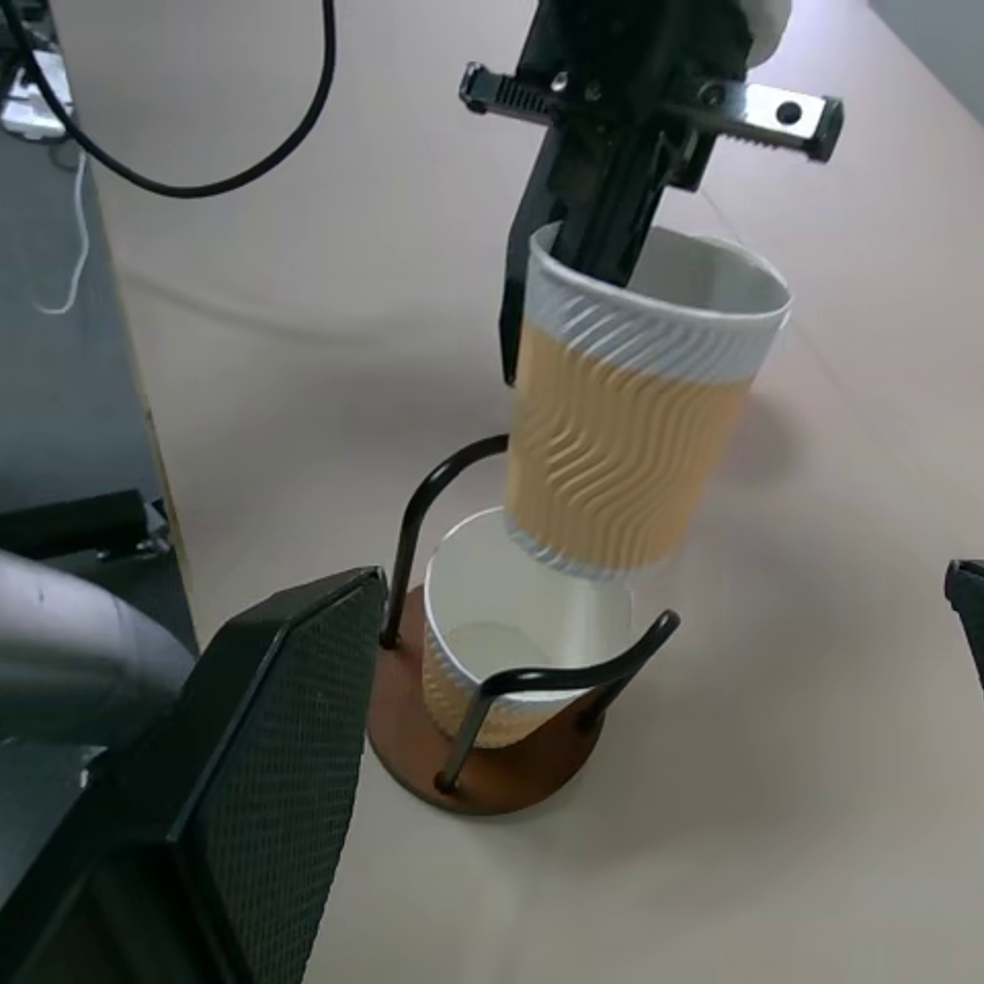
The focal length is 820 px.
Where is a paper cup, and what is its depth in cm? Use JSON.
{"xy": [638, 374], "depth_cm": 19.8}
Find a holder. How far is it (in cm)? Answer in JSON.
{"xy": [460, 777], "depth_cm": 32.5}
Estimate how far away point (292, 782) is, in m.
0.073
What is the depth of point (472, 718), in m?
0.255
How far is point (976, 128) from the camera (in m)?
0.802
